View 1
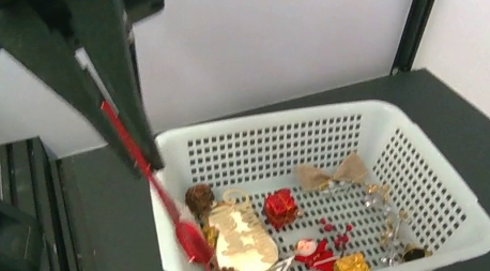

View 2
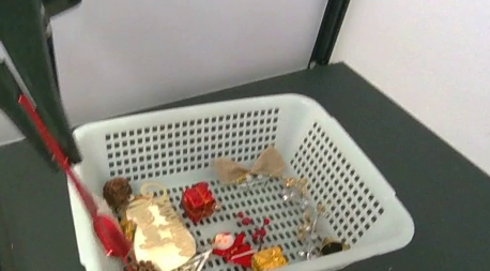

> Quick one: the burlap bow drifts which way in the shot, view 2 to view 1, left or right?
right
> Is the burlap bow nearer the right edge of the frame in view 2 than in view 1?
no
